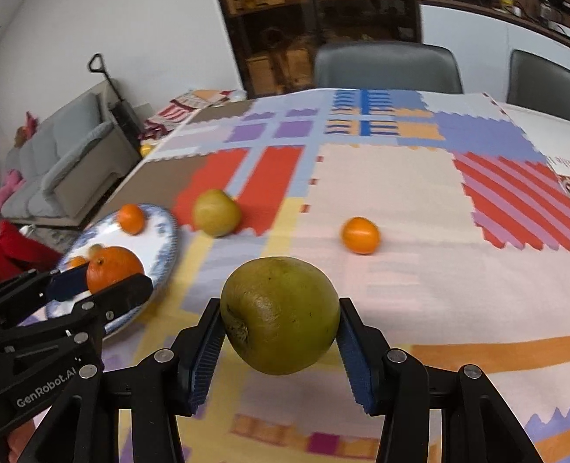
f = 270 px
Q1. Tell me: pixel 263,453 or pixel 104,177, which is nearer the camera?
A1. pixel 263,453

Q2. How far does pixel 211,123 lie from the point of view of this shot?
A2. approximately 53.6 centimeters

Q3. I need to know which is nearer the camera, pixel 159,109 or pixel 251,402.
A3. pixel 251,402

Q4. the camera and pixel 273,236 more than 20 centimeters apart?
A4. yes

